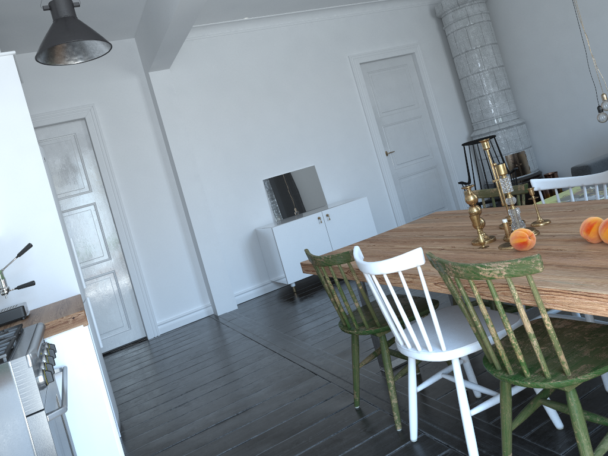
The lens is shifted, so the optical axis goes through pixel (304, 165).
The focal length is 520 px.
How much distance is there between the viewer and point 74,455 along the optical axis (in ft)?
7.20

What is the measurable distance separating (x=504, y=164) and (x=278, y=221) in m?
6.82

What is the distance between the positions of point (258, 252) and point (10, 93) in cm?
340

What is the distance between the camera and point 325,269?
268 centimetres

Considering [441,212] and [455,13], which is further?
[455,13]

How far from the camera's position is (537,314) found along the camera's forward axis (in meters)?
3.13

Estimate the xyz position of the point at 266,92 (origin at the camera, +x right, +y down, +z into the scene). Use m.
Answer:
(-0.45, -0.87, 6.22)

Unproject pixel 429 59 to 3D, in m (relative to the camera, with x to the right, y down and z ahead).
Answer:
(1.75, -1.49, 7.30)

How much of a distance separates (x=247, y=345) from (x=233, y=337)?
39 cm

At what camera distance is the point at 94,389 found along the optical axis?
2.36 meters

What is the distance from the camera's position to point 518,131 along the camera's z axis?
6.87 meters

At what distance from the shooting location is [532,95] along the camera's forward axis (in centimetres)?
696

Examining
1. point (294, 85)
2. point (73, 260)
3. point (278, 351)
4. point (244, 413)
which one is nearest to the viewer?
point (244, 413)

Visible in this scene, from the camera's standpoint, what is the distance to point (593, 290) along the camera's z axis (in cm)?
132

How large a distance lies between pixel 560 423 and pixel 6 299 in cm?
282

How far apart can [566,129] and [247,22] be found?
13.8 feet

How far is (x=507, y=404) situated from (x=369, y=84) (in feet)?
18.1

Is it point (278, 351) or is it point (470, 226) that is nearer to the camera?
point (470, 226)

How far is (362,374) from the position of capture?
2.97 m

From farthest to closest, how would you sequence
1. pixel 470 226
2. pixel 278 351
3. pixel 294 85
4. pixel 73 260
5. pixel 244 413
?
pixel 294 85, pixel 278 351, pixel 73 260, pixel 244 413, pixel 470 226

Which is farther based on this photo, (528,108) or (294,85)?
(528,108)

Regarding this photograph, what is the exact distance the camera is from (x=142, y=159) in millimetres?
5530

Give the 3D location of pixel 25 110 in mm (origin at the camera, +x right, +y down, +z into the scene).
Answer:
(-1648, -329, 3098)
